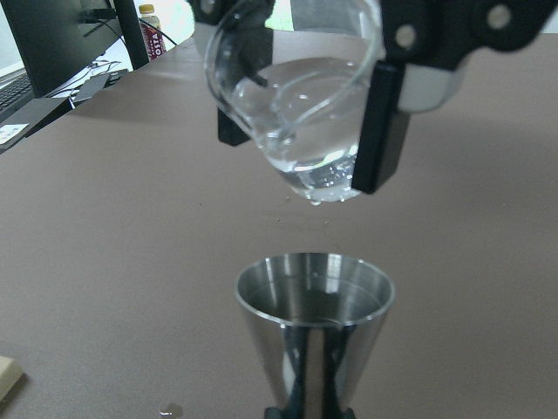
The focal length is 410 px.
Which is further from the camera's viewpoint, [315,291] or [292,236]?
[292,236]

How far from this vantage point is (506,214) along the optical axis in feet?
1.354

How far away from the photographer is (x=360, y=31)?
0.118 meters

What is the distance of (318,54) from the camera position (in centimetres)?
12.4

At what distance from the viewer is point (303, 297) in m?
0.142

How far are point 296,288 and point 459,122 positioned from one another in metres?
0.532

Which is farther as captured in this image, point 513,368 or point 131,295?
point 131,295

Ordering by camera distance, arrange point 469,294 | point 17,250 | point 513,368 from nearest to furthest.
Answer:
point 513,368 < point 469,294 < point 17,250

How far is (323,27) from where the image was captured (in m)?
0.122

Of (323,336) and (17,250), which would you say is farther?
(17,250)

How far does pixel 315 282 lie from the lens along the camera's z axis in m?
0.143

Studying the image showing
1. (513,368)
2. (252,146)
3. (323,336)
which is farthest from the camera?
(252,146)

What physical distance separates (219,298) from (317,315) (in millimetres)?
216

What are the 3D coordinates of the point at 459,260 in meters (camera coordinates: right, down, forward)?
(0.162, 0.044, 0.365)

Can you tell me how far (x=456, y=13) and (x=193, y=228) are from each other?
1.196 ft

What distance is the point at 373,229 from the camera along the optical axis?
406mm

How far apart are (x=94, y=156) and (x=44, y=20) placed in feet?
1.006

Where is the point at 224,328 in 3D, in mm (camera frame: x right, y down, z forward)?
(-43, 92, 321)

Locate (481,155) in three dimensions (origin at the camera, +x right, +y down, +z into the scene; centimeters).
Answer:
(25.3, -7.0, 50.7)

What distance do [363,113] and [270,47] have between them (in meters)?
0.038

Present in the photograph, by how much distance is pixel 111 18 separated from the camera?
0.865 m

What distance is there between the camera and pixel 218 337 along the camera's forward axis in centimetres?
31.4

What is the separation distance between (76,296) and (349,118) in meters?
0.327
